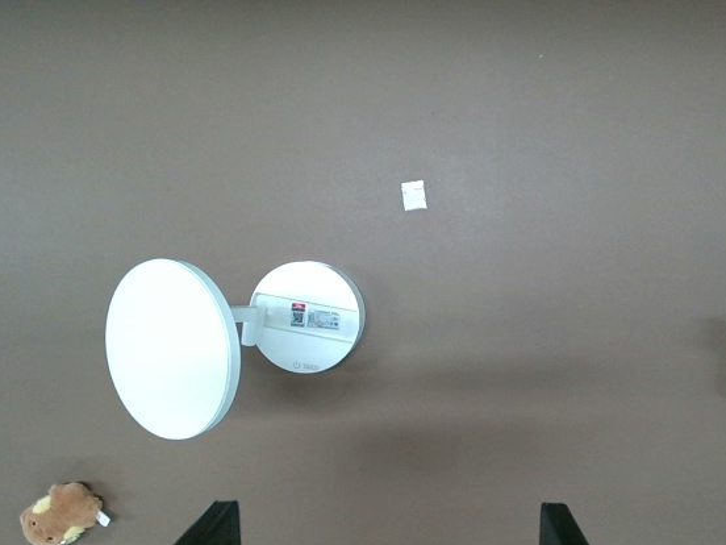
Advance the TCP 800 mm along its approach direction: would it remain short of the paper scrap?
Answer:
No
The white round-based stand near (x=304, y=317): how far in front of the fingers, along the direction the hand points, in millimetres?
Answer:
375 mm
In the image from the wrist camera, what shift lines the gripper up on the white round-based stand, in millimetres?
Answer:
Left by 115 mm; up by 33 mm
